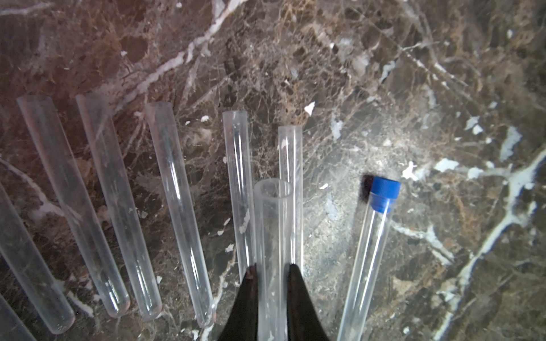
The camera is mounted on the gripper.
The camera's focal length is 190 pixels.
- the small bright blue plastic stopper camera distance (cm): 11.9
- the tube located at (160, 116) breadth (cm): 1.7
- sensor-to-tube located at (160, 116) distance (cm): 12.5
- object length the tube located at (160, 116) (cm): 15.9
